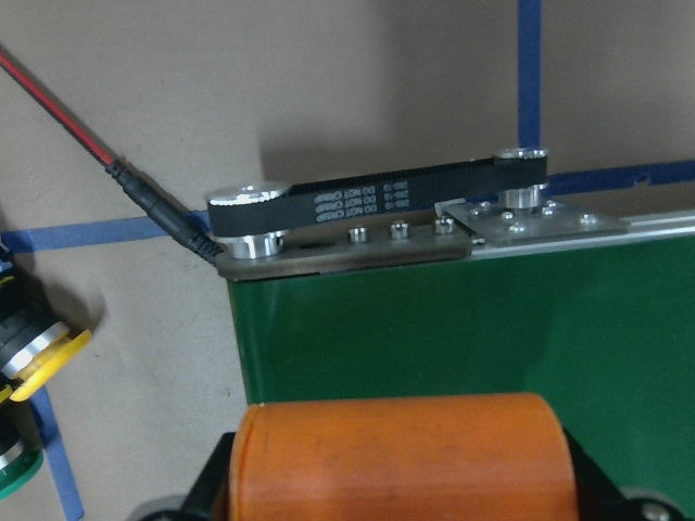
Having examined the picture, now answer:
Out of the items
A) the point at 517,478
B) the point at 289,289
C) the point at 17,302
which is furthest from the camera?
the point at 17,302

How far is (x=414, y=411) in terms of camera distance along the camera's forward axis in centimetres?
12.0

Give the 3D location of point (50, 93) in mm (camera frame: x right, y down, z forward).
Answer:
(-122, -69, 204)

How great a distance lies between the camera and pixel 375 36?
0.680 ft

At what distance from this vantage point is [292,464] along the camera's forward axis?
0.109 meters

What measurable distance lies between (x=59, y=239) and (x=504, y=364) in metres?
0.193

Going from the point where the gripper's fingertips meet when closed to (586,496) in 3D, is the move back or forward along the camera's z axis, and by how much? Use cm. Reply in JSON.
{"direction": "back", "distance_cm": 5.6}

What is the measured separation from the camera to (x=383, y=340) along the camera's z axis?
169mm

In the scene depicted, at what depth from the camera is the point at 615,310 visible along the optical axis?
6.83 inches

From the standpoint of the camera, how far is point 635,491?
0.193 metres

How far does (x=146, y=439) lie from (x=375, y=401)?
175 mm

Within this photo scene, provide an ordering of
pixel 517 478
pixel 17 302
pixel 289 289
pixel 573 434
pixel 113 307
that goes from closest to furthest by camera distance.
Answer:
pixel 517 478, pixel 289 289, pixel 573 434, pixel 17 302, pixel 113 307

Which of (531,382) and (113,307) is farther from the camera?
(113,307)

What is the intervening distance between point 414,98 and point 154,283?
14.2 centimetres

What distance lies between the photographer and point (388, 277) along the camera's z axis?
0.162 metres

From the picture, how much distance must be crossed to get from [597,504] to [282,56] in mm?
187

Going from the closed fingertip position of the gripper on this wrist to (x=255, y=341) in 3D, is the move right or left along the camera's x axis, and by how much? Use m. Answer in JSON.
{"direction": "left", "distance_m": 0.044}

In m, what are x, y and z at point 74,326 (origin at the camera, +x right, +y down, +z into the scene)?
(-0.128, 0.030, 0.233)

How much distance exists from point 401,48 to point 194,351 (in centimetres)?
16.6

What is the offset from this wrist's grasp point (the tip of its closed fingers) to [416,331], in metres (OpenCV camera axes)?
(0.010, -0.034, 0.009)

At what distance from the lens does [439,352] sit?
172 millimetres

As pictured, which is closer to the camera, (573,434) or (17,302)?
(573,434)

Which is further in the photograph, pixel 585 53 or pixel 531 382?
pixel 585 53

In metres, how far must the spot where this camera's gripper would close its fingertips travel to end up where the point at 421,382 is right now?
0.025

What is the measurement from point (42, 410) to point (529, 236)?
23.7 centimetres

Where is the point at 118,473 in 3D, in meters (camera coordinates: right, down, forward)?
(-0.119, 0.108, 0.258)

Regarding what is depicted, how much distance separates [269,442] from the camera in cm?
11.3
